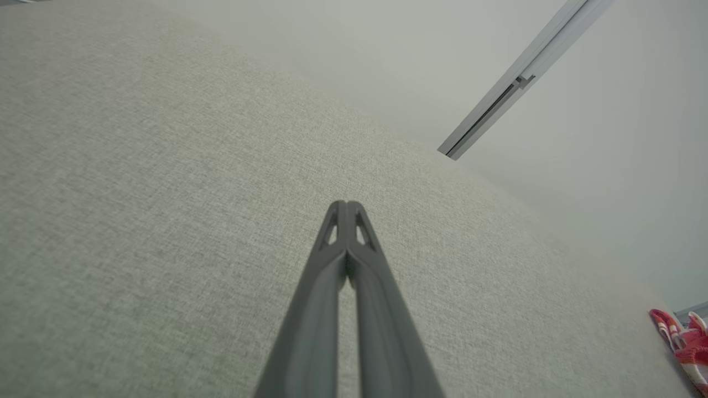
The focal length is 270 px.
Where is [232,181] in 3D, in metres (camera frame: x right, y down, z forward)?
(-0.085, -0.004, 0.188)

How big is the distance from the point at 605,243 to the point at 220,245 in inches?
43.08

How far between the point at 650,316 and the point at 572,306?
230 millimetres

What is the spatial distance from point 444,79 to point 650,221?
0.737m

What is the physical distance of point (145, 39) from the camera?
0.270m

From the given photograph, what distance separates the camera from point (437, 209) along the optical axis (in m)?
0.284

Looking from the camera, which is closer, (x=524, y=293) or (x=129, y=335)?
(x=129, y=335)

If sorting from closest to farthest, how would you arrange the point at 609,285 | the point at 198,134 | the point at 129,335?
the point at 129,335, the point at 198,134, the point at 609,285

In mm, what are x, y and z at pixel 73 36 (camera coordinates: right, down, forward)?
(-251, -134, 226)

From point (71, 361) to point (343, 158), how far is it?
220 millimetres

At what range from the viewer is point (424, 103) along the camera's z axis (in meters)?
0.682

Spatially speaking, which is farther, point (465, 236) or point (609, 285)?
point (609, 285)

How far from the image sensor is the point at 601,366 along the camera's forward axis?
23.8 cm

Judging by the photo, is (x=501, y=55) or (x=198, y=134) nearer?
(x=198, y=134)

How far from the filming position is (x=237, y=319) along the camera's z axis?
0.443 feet

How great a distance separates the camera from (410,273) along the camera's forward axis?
0.203 meters

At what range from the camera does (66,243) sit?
123mm

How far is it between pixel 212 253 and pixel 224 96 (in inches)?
6.53

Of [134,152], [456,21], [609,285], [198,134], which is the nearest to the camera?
[134,152]

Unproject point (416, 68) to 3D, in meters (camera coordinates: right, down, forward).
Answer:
(0.144, -0.279, 0.637)

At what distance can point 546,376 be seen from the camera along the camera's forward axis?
0.201m

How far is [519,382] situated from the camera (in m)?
0.187

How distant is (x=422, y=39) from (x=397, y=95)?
135 mm
